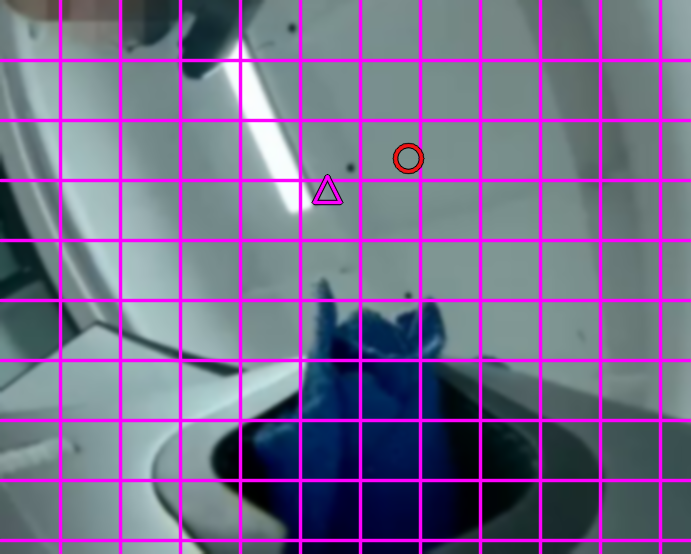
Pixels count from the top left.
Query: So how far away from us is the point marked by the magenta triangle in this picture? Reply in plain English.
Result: Roughly 2.24 metres from the viewpoint.
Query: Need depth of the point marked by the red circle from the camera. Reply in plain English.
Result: Its depth is about 1.84 metres.
